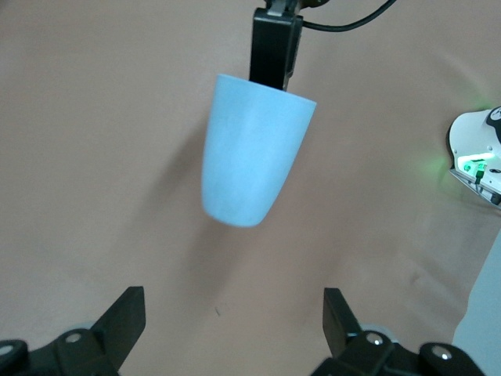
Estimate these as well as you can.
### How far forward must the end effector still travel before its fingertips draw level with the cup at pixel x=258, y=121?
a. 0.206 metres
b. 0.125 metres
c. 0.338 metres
b. 0.125 metres

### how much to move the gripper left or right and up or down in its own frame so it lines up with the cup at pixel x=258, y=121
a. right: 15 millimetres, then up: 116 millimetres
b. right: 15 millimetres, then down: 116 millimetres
a. right: 15 millimetres, then up: 116 millimetres

